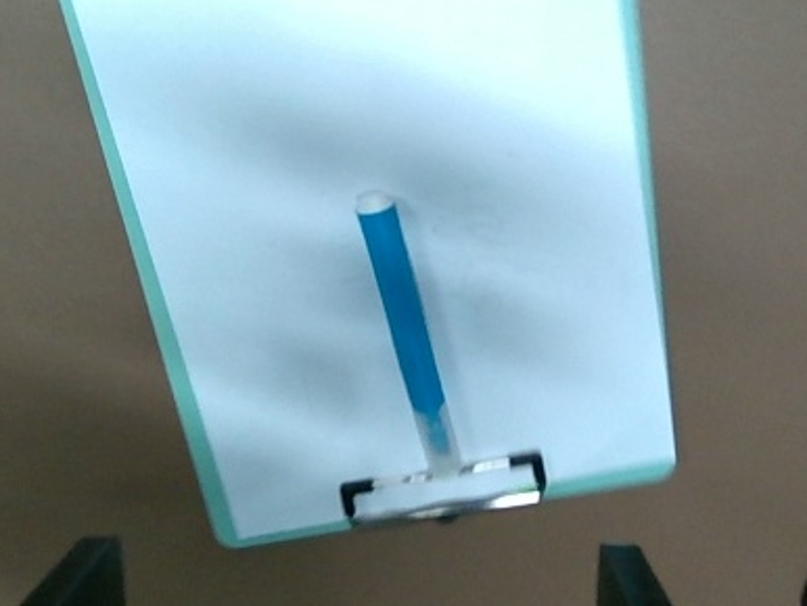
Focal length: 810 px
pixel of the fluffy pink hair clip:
fluffy pink hair clip not found
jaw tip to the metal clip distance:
0.219 m
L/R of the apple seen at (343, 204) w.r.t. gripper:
not found
